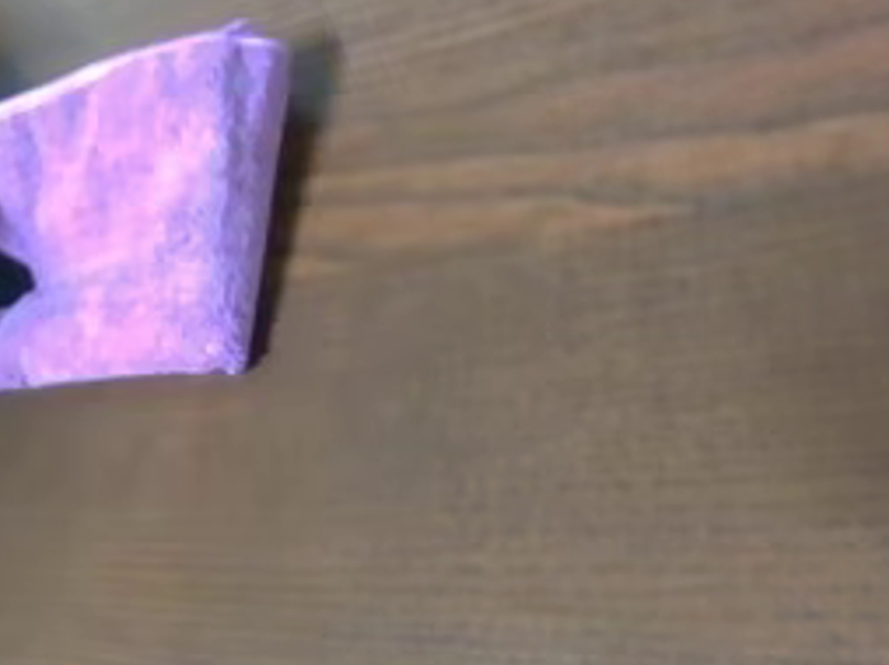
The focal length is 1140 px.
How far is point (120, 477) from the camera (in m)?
0.374
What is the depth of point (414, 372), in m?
0.326
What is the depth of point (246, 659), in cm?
32.2
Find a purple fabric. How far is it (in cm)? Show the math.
Pixel: (106, 173)
Edges: (63, 77), (91, 380)
Apparent size = sqrt((91 - 63)^2 + (380 - 77)^2) = 304 px
Physical size ≈ 10.2 cm
Depth = focal length * physical size / apparent size = 1140 * 10.2 / 304 = 38.2 cm
